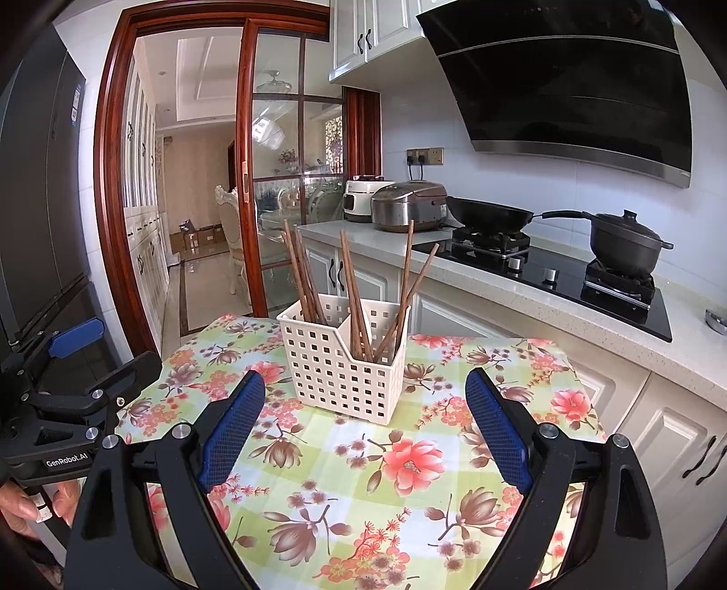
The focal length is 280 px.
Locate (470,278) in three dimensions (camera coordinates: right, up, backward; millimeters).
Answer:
(244, 51, -626)

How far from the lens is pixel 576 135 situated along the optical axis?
1.978 feet

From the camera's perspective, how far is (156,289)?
2063mm

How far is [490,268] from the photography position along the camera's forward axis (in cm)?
67.5

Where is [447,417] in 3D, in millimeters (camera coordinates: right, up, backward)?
(115, -167, -361)

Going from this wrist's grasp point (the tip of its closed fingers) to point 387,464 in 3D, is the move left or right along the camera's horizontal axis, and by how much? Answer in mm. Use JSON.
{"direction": "right", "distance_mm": 26}

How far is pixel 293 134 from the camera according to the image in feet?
4.506

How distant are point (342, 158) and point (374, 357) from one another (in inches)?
62.78

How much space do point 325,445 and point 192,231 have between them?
5.849 meters

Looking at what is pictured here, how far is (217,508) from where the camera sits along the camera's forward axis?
0.219 m

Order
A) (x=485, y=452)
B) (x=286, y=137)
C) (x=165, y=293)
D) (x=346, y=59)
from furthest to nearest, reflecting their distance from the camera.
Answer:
(x=165, y=293) → (x=286, y=137) → (x=346, y=59) → (x=485, y=452)

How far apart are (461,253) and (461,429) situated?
582 millimetres

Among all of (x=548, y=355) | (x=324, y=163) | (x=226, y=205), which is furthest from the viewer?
(x=226, y=205)

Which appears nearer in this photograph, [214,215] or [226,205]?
[226,205]

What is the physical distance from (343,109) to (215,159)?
4.690 meters

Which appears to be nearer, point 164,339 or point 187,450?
point 187,450

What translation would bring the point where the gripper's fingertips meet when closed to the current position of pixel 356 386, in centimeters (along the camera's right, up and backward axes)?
(-1.2, -7.0, -20.6)

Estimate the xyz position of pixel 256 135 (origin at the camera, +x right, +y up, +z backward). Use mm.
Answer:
(-595, 896, -1248)

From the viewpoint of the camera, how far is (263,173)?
4.461ft

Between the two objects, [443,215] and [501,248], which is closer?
[501,248]

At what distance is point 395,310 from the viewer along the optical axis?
0.363 meters

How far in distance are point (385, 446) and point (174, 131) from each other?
5.739 meters

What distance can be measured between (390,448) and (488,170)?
1.179 meters

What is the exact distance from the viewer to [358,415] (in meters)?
0.360

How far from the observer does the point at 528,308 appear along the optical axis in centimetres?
51.4

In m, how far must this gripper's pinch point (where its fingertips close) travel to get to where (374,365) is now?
0.185

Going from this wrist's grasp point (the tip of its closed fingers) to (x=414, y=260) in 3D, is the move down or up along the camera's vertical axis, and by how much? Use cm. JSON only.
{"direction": "up", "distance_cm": 14.5}
